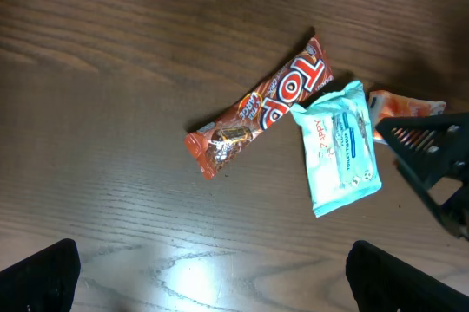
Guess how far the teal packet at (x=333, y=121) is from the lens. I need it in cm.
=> roughly 27.9 cm
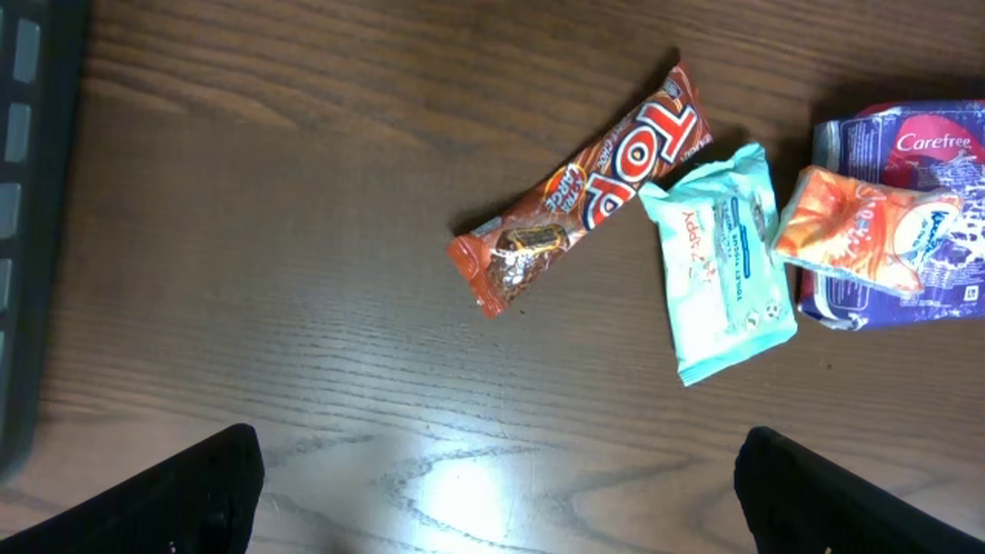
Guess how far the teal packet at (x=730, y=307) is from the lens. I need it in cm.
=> roughly 29.1 cm
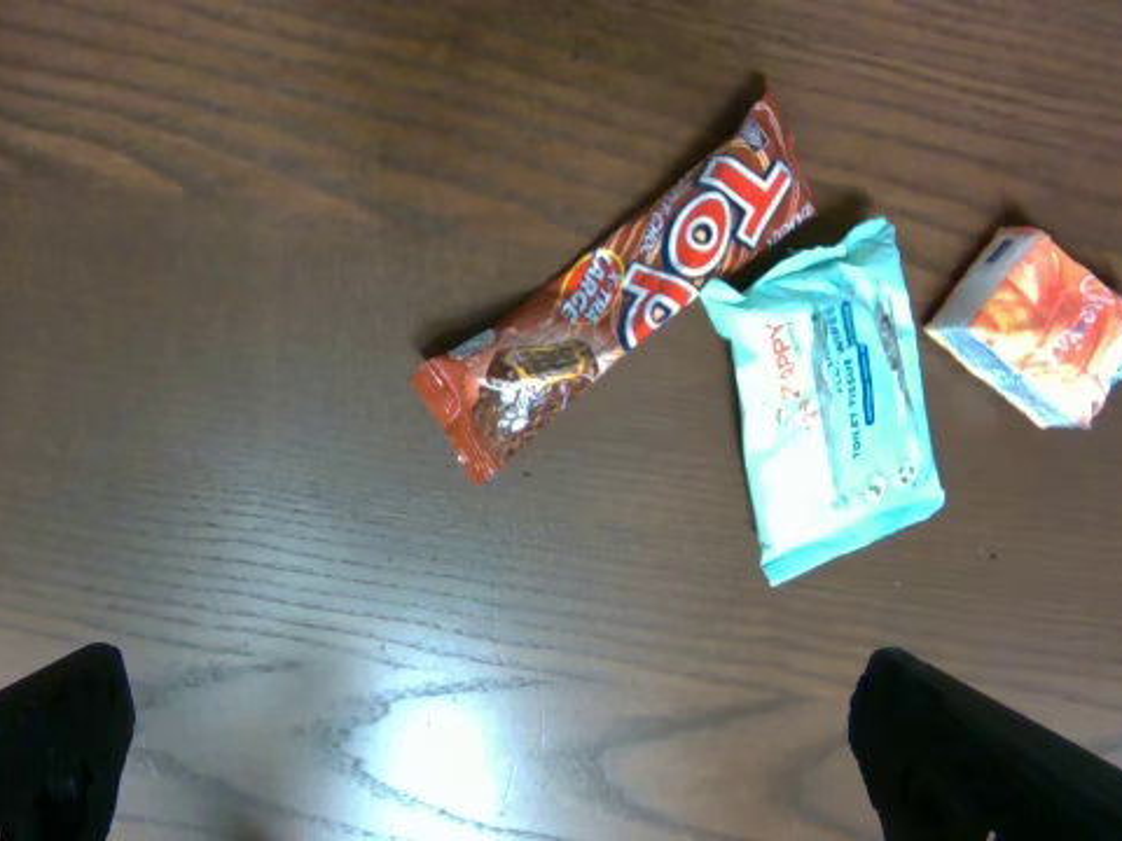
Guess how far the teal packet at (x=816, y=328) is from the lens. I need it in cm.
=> roughly 27.9 cm
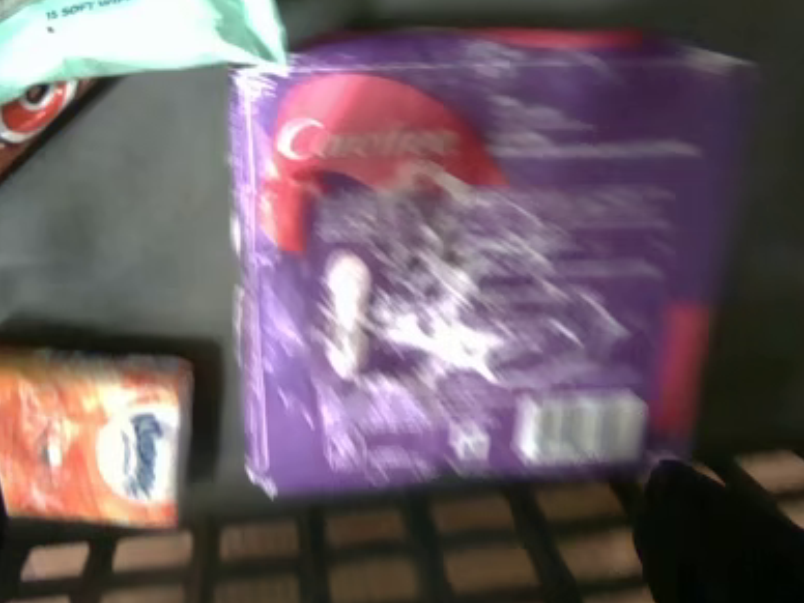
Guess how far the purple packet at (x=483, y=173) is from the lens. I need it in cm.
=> roughly 16.0 cm
